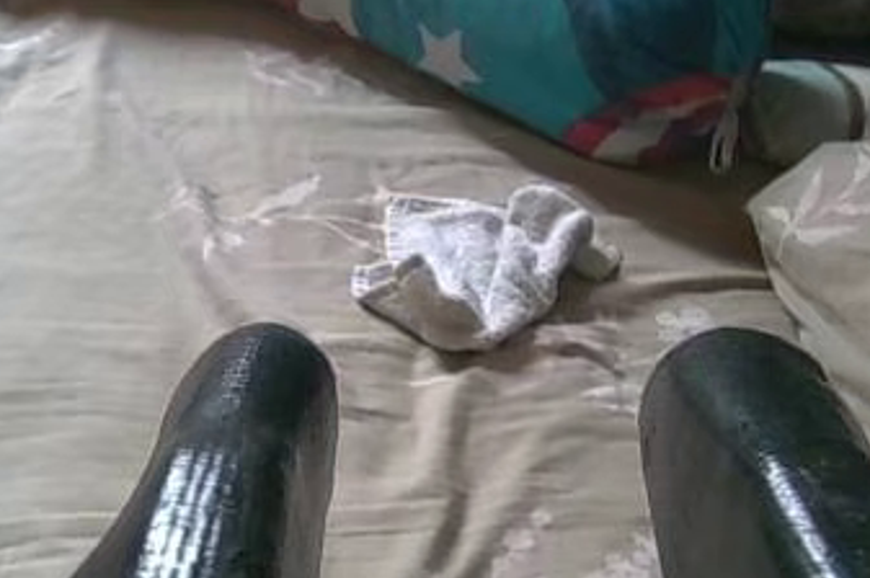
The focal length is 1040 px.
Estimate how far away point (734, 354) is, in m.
0.09
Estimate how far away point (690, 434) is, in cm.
9.1
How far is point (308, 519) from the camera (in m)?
0.08
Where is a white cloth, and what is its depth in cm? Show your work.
Location: (476, 264)
Edges: (351, 282), (621, 257)
Apparent span = √((621 − 351)² + (282 − 257)²) = 271 px
Actual span ≈ 19.6 cm
Distance from the camera = focal length × actual span ÷ apparent span = 1040 × 19.6 ÷ 271 = 75.2 cm
